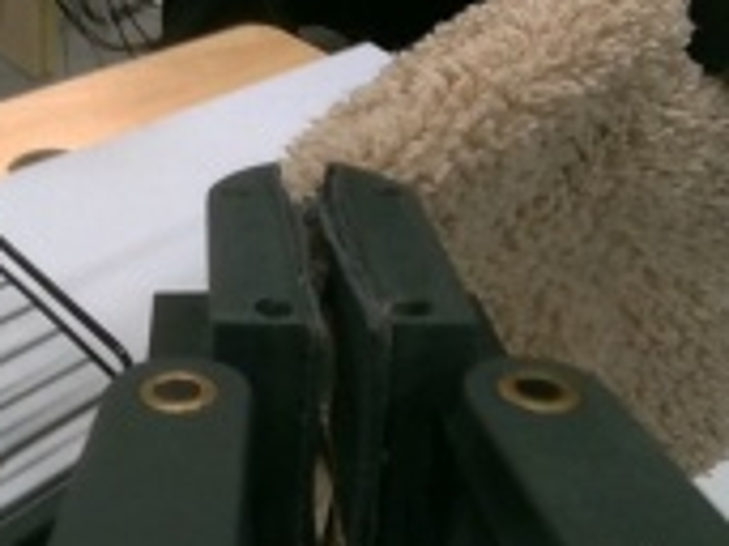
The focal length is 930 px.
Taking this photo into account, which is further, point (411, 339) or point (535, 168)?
point (535, 168)

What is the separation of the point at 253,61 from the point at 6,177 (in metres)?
0.240

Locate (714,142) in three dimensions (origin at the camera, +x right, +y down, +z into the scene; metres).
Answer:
(0.057, -0.022, 0.165)

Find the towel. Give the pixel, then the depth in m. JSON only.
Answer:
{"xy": [590, 194], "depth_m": 0.156}

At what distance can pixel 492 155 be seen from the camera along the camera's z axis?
0.430 feet

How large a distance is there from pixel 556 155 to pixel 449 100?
0.074 feet

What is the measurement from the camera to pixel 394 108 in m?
0.127

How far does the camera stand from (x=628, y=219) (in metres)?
0.163

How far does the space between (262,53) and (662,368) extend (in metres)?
0.522

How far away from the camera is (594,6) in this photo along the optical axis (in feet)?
0.501

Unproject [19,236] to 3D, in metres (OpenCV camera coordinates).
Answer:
(-0.165, -0.017, 0.425)

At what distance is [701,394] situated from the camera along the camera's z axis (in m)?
0.192

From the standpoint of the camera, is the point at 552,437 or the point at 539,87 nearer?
the point at 552,437

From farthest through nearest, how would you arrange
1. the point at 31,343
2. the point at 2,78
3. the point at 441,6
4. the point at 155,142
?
1. the point at 2,78
2. the point at 441,6
3. the point at 155,142
4. the point at 31,343

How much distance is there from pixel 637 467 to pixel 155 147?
1.567 ft

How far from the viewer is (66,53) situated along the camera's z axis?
1705 millimetres

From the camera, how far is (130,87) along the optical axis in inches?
23.22

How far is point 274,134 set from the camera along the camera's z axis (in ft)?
1.765
